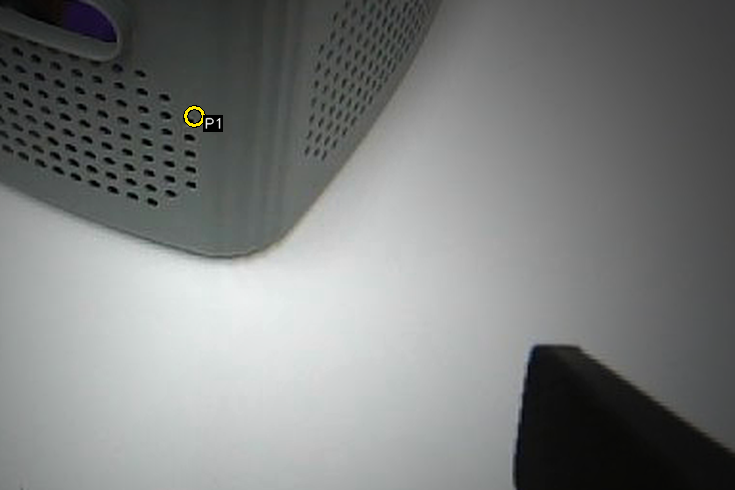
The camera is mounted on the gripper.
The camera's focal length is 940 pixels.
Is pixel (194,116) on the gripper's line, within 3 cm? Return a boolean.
False
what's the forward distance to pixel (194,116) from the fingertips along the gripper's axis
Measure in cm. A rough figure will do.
Pixel (194,116) is 27 cm ahead.
